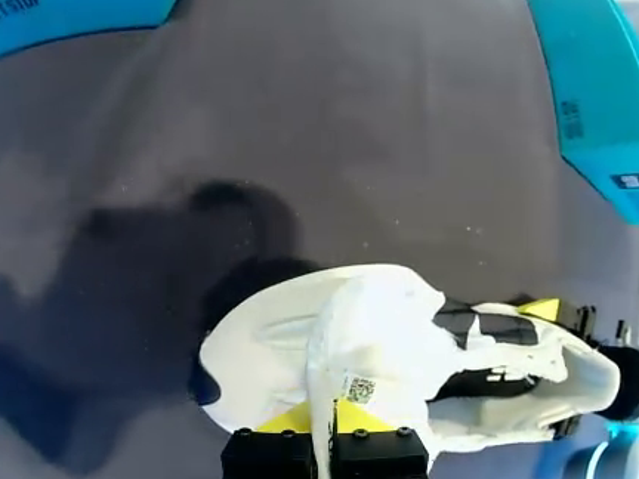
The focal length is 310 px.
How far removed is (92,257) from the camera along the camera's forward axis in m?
0.145

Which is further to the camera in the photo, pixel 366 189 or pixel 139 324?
pixel 366 189

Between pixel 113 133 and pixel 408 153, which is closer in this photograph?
pixel 113 133

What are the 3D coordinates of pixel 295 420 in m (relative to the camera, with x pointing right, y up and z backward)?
(-0.009, -0.061, -0.092)

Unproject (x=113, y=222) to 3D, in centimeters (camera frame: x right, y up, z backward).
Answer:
(-11.6, 1.3, -15.0)

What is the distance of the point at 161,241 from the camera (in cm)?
15.9

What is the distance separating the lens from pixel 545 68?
28.4 centimetres

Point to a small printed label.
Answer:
[361, 388]

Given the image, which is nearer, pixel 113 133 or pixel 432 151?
pixel 113 133

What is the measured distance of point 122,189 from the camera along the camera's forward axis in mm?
152

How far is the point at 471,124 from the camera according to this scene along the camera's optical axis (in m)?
0.231

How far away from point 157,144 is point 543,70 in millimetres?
432

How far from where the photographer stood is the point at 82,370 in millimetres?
138

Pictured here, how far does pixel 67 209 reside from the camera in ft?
0.458

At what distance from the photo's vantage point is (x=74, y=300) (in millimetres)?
140

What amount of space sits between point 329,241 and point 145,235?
0.355 ft

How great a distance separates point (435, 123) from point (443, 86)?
0.040 meters

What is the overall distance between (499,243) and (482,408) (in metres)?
0.138

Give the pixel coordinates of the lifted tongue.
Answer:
(373, 330)
